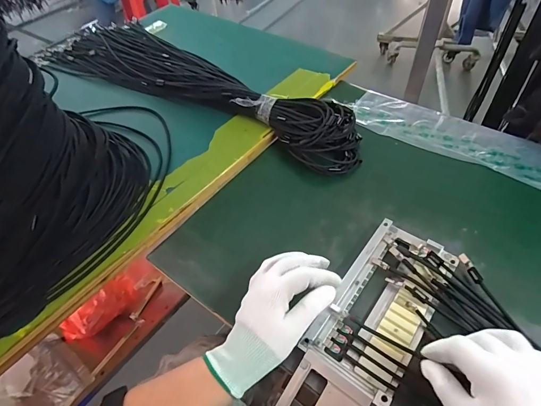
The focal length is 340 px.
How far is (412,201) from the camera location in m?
0.521

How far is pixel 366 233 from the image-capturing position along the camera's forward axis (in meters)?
0.461

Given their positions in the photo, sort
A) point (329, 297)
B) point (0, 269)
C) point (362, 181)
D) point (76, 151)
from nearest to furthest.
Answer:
point (329, 297), point (0, 269), point (76, 151), point (362, 181)

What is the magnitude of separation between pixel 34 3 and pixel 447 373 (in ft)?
8.343

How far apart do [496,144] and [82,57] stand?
0.859 metres

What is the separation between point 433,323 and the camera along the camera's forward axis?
1.203ft

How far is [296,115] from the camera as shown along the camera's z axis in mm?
543

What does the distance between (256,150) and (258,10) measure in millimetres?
2190

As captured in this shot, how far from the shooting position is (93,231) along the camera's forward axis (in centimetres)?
46.5

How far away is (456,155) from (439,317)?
0.262 metres

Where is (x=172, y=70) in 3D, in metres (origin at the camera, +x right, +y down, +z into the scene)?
(-0.189, -0.256, 0.662)

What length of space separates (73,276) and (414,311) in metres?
0.411

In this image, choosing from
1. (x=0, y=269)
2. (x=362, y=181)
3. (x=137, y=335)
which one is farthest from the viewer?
(x=137, y=335)

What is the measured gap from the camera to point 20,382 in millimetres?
661

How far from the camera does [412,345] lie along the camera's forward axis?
1.160 feet

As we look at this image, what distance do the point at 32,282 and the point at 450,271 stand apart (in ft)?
1.636

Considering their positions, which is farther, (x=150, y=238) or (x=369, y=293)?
(x=150, y=238)

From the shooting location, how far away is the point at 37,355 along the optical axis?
0.703 m

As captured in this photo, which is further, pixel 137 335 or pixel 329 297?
pixel 137 335

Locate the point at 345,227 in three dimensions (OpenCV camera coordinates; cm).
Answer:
(10.4, 3.4, 47.0)

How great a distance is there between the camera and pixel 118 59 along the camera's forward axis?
0.722m

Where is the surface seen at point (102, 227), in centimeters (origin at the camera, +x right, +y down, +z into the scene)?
(-23.4, 3.4, 47.5)
